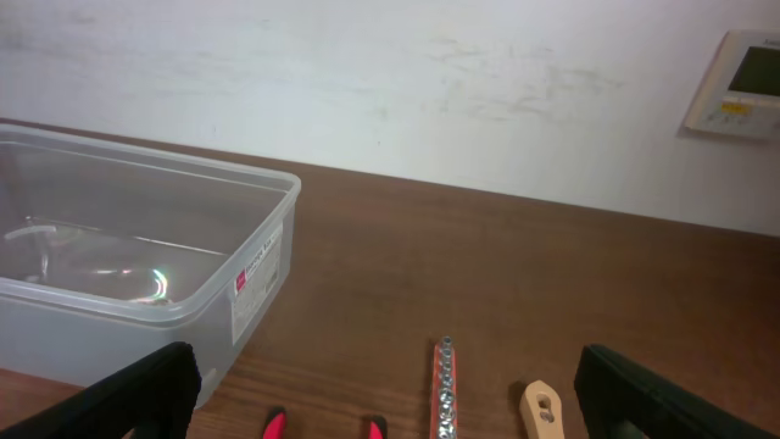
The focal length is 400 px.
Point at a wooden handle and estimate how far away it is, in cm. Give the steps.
Position in the image: (540, 403)
Edge pixels: (521, 412), (561, 408)
Apparent size = √((561 − 521)² + (412 − 408)²) = 40 px
True size ≈ 2.7 cm
Depth = focal length × true size ÷ apparent size = 400 × 2.7 ÷ 40 = 27.0 cm
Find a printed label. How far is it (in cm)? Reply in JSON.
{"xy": [258, 276], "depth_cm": 28.4}
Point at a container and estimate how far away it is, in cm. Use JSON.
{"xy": [148, 231], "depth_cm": 40.4}
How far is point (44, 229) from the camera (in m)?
0.407
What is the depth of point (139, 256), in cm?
38.7
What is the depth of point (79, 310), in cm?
20.5
